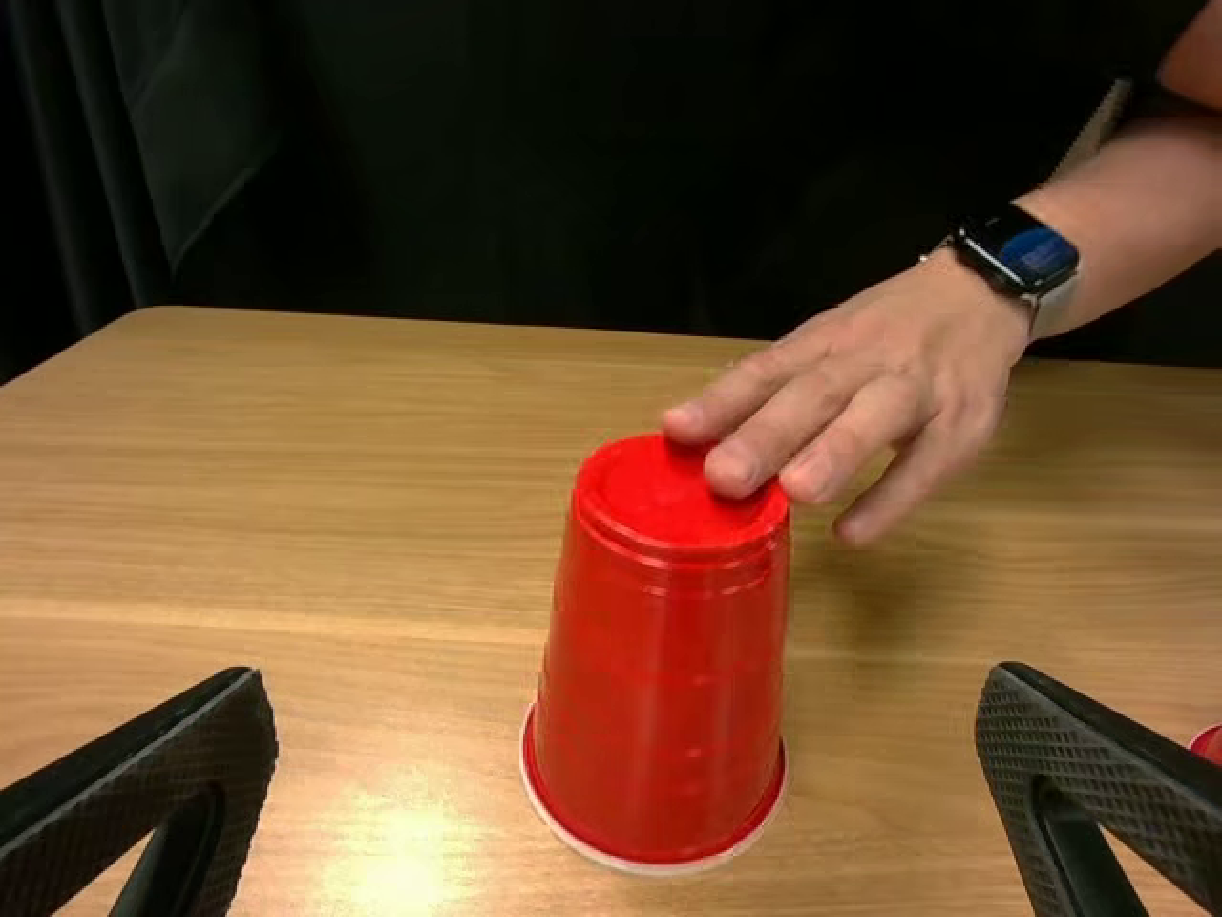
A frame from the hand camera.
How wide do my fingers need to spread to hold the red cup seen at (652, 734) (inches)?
About 2.7 inches
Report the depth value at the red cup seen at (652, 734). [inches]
About 8.2 inches
